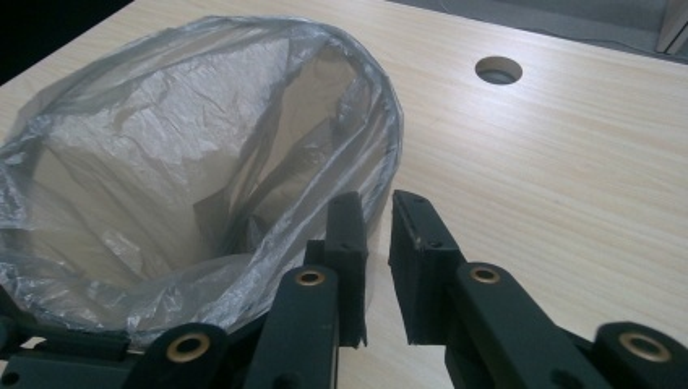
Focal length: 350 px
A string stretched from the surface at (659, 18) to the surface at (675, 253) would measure 174.9 cm.
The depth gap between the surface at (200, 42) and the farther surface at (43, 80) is 27.0 cm.
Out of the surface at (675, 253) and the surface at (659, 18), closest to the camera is the surface at (675, 253).
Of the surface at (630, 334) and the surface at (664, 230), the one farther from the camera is the surface at (664, 230).
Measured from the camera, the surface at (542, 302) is 25.0 cm away.
